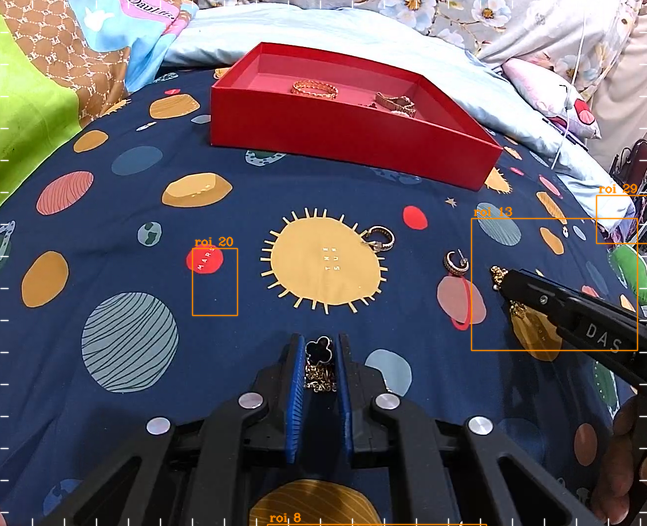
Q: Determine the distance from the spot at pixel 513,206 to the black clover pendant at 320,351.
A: 0.252 metres.
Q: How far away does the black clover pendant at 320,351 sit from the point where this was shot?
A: 0.127 metres.
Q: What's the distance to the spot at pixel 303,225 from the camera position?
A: 0.176 metres.
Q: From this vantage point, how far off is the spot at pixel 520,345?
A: 0.152 metres.
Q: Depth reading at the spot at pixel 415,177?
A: 0.238 metres.
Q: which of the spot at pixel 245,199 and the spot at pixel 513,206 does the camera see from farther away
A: The spot at pixel 513,206.
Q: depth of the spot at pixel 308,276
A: 0.153 metres.
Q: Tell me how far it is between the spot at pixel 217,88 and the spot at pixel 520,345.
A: 0.259 metres.
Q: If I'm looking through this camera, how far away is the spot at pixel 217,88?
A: 0.176 metres.
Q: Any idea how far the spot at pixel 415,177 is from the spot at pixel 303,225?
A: 0.119 metres.
